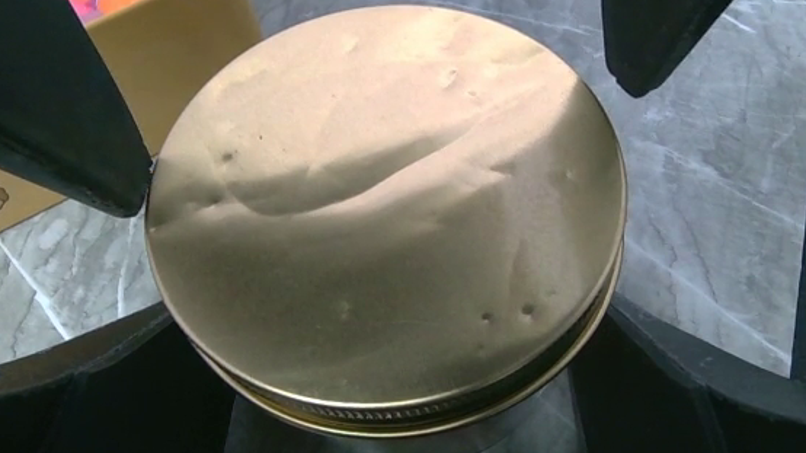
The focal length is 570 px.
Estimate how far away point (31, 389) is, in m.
0.066
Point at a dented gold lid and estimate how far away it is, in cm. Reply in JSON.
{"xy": [387, 201], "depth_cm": 9.1}
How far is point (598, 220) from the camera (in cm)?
8.9
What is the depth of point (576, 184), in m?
0.092
